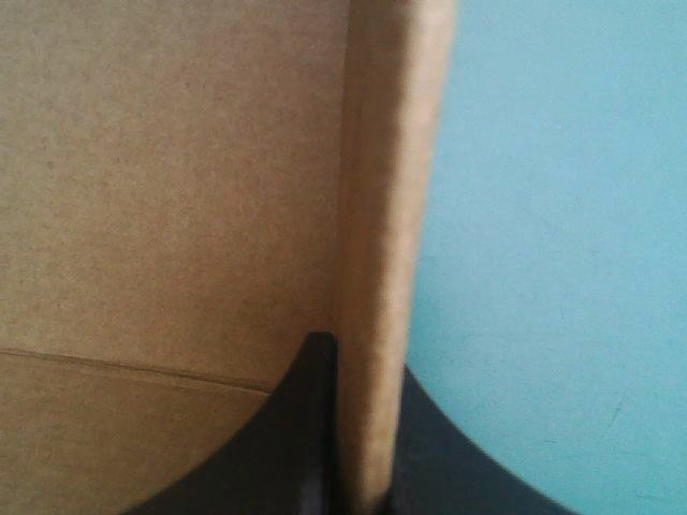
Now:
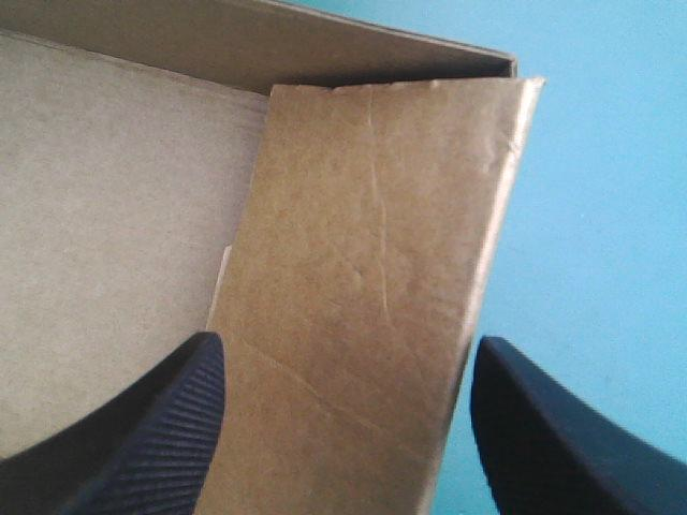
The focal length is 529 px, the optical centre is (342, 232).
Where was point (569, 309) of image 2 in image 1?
[565, 200]
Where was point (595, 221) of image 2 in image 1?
[579, 130]
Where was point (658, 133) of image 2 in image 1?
[623, 59]
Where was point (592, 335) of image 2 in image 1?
[584, 219]
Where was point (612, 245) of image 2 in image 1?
[594, 147]
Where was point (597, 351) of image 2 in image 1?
[590, 231]
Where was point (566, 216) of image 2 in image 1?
[556, 127]
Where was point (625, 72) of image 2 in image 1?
[593, 15]
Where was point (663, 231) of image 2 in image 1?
[634, 134]
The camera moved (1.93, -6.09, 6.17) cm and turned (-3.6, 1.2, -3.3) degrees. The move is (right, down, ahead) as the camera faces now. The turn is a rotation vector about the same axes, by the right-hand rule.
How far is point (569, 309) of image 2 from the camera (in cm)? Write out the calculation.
In image 1: (565, 200)
Lens distortion: small
Without the rotation = (565, 200) rotated by (3.6, -1.2, 3.3) degrees = (556, 179)
Parallax in y = 179 - 309 = -130 px
Pixels from centre = 179 - 232 = -53 px
Depth = (focal length · move down - pixels from centre · move ahead) / parallax = (529 · (-6.09) - (-53) · 6.17) / (-130) = (-3221.61 - (-327.01)) / (-130) = -2894.6 / (-130) = 22.3 cm
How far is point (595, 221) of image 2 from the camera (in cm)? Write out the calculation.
In image 1: (579, 130)
Lens distortion: small
Without the rotation = (579, 130) rotated by (3.6, -1.2, 3.3) degrees = (575, 110)
Parallax in y = 110 - 221 = -111 px
Pixels from centre = 110 - 232 = -122 px
Depth = (focal length · move down - pixels from centre · move ahead) / parallax = (529 · (-6.09) - (-122) · 6.17) / (-111) = (-3221.61 - (-752.74)) / (-111) = -2468.87 / (-111) = 22.2 cm
